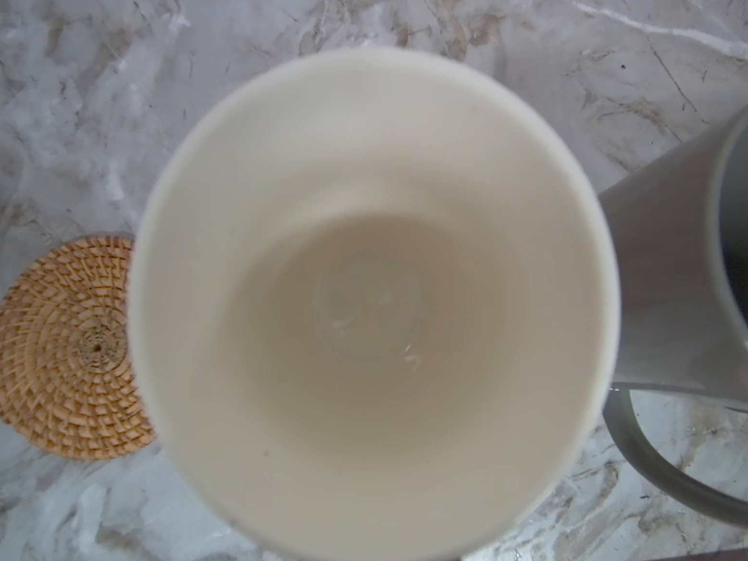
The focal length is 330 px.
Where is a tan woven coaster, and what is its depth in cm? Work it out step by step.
Location: (57, 362)
Opposite edges: (51, 251), (76, 458)
Apparent span = √((76 - 51)² + (458 - 251)²) = 209 px
Physical span ≈ 10.1 cm
Depth = focal length × physical span / apparent span = 330 × 10.1 / 209 = 15.9 cm
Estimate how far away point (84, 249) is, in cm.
17.4
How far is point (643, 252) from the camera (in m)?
0.090
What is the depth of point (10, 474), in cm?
16.4
